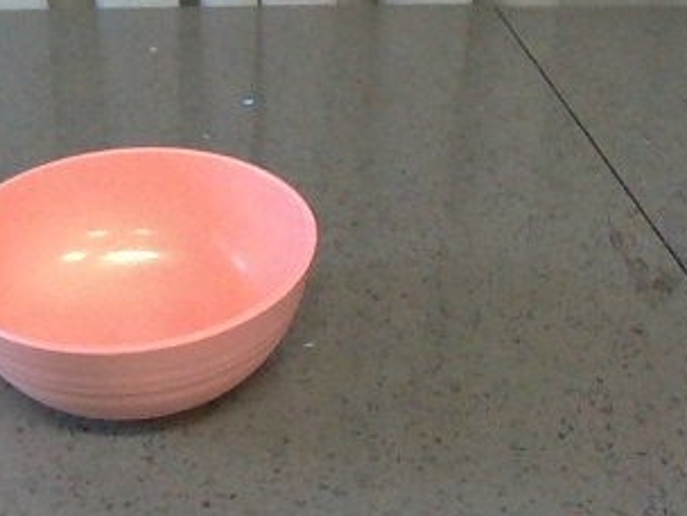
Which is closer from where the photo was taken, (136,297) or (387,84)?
(136,297)

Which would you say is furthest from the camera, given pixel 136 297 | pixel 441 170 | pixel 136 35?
pixel 136 35

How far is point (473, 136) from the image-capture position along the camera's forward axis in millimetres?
523

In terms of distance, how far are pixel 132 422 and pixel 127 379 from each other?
1.75 inches

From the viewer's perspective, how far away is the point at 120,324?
14.20 inches

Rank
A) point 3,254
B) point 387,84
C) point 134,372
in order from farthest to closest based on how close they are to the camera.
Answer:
point 387,84, point 3,254, point 134,372

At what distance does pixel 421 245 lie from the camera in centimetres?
42.5

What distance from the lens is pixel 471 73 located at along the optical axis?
60.1cm

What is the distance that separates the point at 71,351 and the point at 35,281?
105mm

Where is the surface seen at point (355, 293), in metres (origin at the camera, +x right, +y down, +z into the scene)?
(0.005, 0.015, 0.392)

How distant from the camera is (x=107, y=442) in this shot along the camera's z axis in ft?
1.02

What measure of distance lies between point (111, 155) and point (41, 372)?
122 mm

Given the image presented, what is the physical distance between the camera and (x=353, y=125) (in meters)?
0.53

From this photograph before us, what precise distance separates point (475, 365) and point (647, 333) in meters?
0.07

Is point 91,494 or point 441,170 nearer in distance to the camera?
point 91,494

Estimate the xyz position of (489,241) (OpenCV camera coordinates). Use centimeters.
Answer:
(6.7, -0.8, 43.1)

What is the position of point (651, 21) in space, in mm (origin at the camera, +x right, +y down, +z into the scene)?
(230, -178, 698)

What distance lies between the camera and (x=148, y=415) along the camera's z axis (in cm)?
30.2

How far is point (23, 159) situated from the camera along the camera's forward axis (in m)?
0.48

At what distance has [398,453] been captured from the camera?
12.38 inches

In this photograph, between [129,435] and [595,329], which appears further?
[595,329]

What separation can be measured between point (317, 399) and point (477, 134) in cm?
24.3

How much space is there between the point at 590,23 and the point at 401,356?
42.6 centimetres
